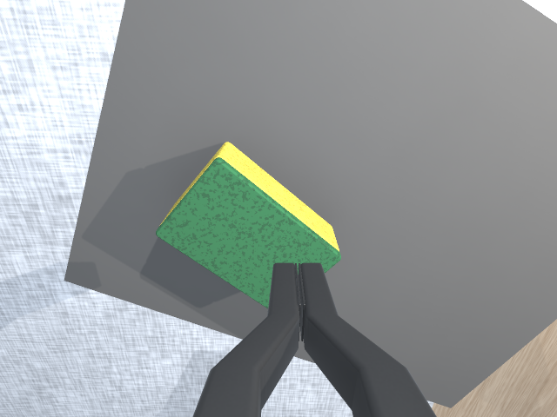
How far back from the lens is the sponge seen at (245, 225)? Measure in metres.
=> Estimated at 0.181 metres.
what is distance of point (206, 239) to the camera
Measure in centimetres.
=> It's 18.5 centimetres away.
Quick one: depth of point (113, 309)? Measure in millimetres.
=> It's about 262 millimetres away.
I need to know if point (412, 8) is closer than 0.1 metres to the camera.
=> No
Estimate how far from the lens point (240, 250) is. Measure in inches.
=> It's about 7.4 inches away.
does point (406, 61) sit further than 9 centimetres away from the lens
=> Yes
